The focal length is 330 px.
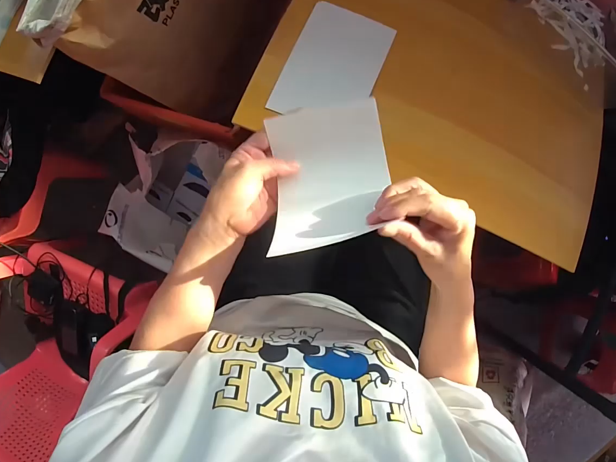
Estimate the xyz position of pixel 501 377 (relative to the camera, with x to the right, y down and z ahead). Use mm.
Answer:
(561, 437, 785)

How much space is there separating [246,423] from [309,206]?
229mm

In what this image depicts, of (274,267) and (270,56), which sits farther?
(274,267)

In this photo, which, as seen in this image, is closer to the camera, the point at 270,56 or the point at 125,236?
the point at 270,56

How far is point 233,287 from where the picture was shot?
53.4 cm

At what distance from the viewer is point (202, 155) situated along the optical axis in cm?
69.2

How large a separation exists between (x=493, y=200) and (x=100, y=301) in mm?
832

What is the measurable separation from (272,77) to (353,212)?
0.759ft

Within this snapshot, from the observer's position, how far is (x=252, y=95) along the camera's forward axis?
41.5cm

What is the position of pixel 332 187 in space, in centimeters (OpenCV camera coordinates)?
(2.7, -4.7, 36.2)

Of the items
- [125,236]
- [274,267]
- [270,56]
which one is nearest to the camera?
[270,56]

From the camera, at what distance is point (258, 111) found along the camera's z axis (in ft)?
1.36

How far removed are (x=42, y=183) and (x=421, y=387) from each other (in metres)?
0.94

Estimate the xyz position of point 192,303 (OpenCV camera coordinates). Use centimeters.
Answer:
(-12.9, 8.3, 35.2)

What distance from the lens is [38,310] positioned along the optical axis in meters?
0.67

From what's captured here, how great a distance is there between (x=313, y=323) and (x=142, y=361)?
21.6cm

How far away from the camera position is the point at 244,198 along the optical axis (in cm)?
33.1

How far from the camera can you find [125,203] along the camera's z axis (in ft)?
2.59

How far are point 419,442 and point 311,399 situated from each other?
102mm

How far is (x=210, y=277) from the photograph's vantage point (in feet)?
1.16

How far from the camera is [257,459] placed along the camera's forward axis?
0.19m

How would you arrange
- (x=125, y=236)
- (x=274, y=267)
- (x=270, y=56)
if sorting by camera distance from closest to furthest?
1. (x=270, y=56)
2. (x=274, y=267)
3. (x=125, y=236)
